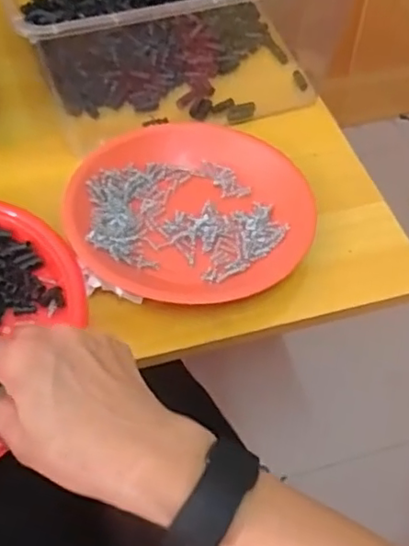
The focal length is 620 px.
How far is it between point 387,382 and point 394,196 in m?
0.445

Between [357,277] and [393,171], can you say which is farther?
[393,171]

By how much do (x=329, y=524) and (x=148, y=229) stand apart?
0.285m

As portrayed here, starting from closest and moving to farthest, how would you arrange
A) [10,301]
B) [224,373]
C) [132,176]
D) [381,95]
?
[10,301]
[132,176]
[224,373]
[381,95]

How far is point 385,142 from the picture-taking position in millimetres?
1385

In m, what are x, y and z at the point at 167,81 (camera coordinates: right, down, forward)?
(-0.037, -0.195, 0.625)

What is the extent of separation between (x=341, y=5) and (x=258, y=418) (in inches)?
29.44

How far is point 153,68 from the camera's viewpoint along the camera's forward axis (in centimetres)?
62.9

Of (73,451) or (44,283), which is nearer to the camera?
(73,451)

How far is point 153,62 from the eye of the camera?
632mm

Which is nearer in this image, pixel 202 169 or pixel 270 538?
pixel 270 538

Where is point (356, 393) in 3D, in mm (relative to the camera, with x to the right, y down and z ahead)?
(248, 197, 1008)

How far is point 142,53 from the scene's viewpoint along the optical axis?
63.5cm

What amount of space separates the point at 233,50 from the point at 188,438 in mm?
481

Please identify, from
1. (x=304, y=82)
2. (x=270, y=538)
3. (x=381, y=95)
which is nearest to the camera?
(x=270, y=538)

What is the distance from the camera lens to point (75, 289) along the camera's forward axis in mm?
449

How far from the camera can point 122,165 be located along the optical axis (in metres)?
0.533

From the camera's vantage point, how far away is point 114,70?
62.2cm

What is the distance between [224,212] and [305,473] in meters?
0.636

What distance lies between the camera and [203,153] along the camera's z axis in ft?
1.835

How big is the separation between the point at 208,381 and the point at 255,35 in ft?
1.695

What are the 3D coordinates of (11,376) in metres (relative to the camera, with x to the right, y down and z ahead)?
(-0.098, 0.052, 0.317)

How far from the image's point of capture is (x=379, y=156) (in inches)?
52.99
